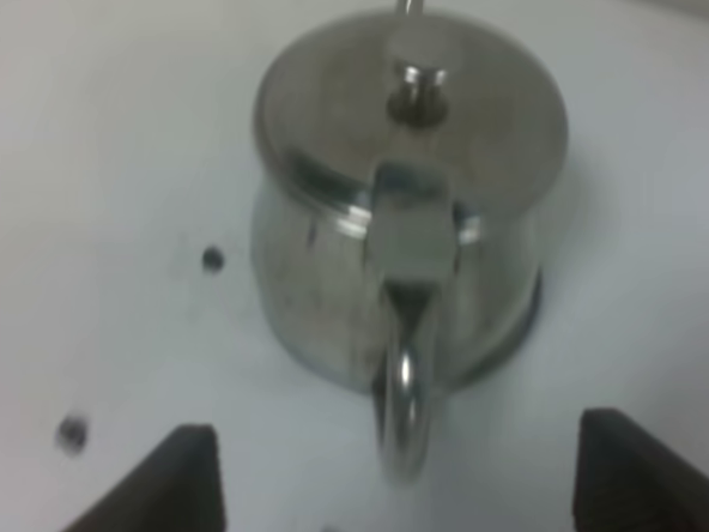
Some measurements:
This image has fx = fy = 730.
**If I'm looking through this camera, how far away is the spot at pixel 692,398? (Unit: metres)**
0.233 m

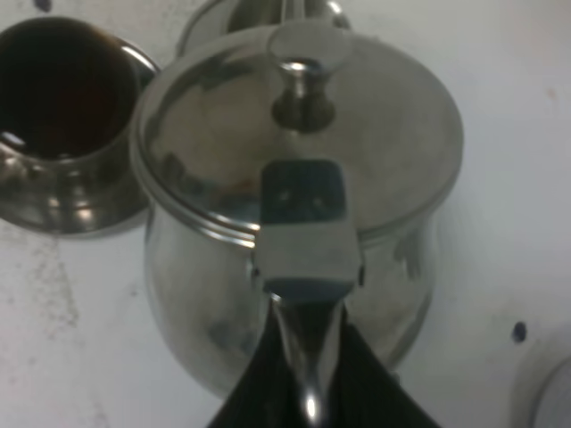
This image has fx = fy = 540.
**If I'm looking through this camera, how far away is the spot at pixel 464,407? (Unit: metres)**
0.249 m

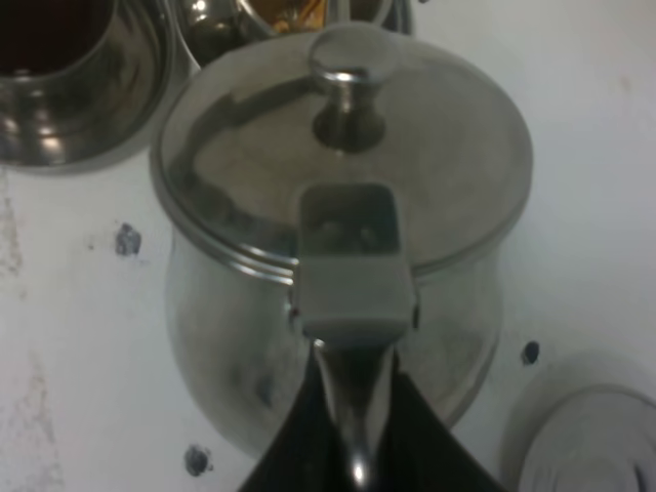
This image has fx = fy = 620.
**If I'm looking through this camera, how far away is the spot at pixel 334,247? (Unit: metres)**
0.097 m

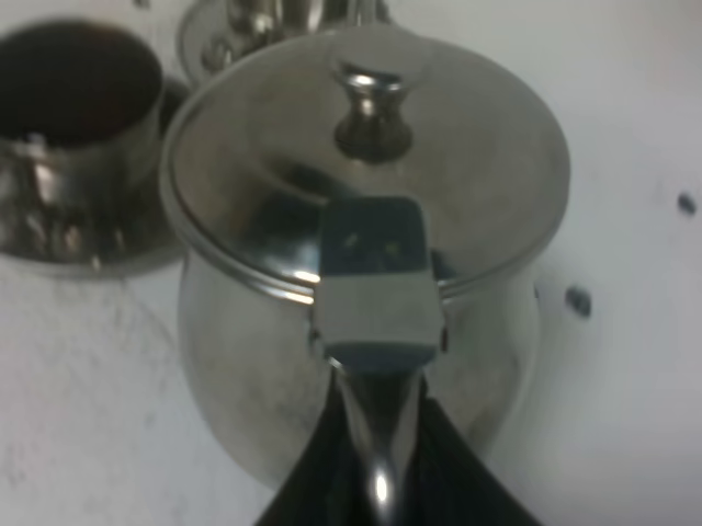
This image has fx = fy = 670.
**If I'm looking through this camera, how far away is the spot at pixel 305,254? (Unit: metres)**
0.122 m

